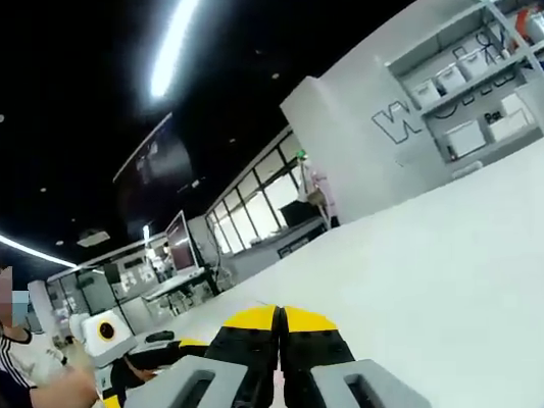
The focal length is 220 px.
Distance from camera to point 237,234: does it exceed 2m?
Yes
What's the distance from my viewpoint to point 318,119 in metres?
2.83m
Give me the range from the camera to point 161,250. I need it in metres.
5.12m
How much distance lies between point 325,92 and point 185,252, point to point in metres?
2.77m
